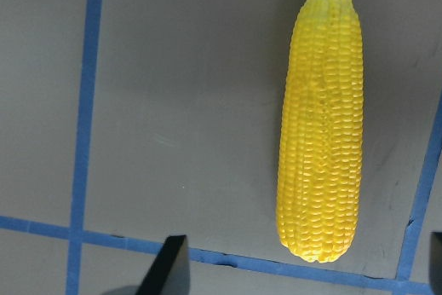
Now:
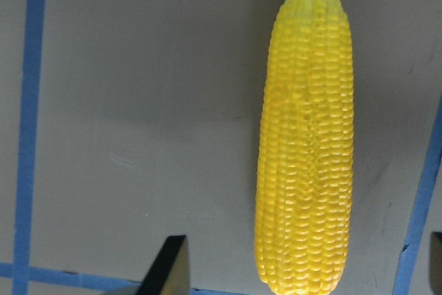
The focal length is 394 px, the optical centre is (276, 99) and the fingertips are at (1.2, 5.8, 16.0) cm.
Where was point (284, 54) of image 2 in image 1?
[304, 49]
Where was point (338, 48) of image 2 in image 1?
[349, 43]
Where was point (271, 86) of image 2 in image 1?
[292, 75]
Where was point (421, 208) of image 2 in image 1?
[424, 187]
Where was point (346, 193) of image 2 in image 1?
[355, 169]
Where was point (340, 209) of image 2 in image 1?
[350, 182]
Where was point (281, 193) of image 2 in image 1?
[300, 167]
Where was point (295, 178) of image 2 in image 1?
[312, 153]
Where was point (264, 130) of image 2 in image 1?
[285, 113]
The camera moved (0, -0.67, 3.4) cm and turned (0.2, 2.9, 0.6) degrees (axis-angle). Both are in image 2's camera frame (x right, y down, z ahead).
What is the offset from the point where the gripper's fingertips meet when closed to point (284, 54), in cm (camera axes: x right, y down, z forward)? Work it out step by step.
Same point in image 1: (304, 49)
Lens distortion: small
Corrected for the turn = (304, 49) rotated by (-0.2, -2.9, -0.6) degrees = (283, 50)
Disparity in y = 50 - 54 = -4 px, too small to triangulate
Depth by eye ≈ 19.2 cm
Right of the camera = (x - centre x) · depth / focal length = (284 - 276) · 19.2 / 394 = 0.4 cm
Down from the camera = (y - centre y) · depth / focal length = (54 - 99) · 19.2 / 394 = -2.2 cm
From the fingertips = (right, down, depth) - fingertips = (0.4, -2.2, 19.2) - (1.2, 5.8, 16.0) = (-0.8, -8.0, 3.2) cm
Would closing now pinch that exact spot? no
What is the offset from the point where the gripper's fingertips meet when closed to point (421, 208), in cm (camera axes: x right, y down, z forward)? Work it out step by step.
Same point in image 1: (424, 187)
Lens distortion: small
Corrected for the turn = (424, 187) rotated by (-0.2, -2.9, -0.6) degrees = (403, 185)
Disparity in y = 185 - 208 = -23 px
Pixels from centre = 185 - 99 = 86 px
Depth = (focal length · move down - pixels from centre · move ahead) / disparity = (394 · (-0.67) - 86 · 3.4) / (-23) = (-263.98 - 292.4) / (-23) = -556.38 / (-23) = 24.2 cm
Right of the camera = (x - centre x) · depth / focal length = (421 - 276) · 24.2 / 394 = 8.9 cm
Down from the camera = (y - centre y) · depth / focal length = (208 - 99) · 24.2 / 394 = 6.7 cm
From the fingertips = (right, down, depth) - fingertips = (8.9, 6.7, 24.2) - (1.2, 5.8, 16.0) = (7.7, 0.9, 8.2) cm
Would closing now pinch that exact spot? no
